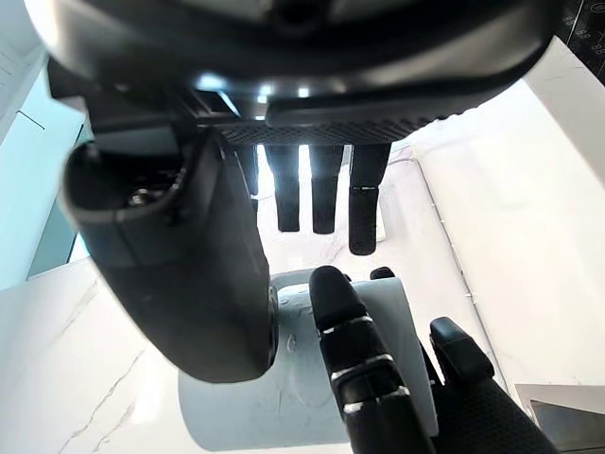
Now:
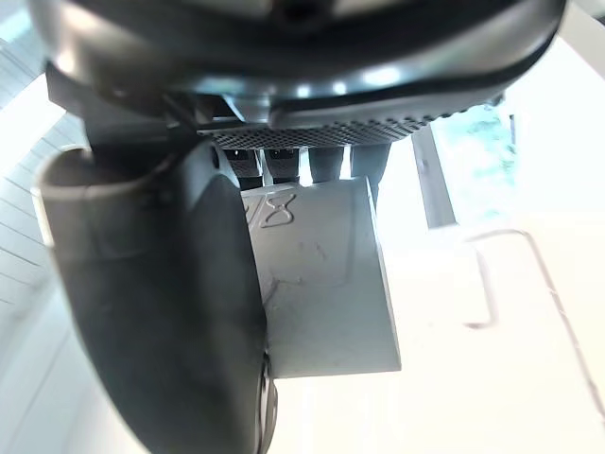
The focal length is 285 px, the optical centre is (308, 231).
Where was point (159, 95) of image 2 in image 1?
on the gripper
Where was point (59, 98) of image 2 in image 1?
on the gripper
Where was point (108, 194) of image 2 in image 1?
moved
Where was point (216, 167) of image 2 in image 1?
on the gripper
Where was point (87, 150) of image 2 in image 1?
on the gripper
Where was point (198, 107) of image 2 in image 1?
on the gripper
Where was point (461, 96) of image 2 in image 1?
on the gripper
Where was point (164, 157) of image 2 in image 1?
on the gripper
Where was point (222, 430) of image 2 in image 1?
on the gripper
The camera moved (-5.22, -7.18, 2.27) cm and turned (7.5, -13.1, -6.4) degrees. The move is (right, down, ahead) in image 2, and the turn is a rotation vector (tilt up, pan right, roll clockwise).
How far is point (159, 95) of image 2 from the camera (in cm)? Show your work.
In image 1: it moves with the camera, so can't triangulate
Depth ~ 5.2 cm
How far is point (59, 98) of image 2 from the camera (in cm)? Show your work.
In image 1: it moves with the camera, so can't triangulate
Depth ~ 5.1 cm
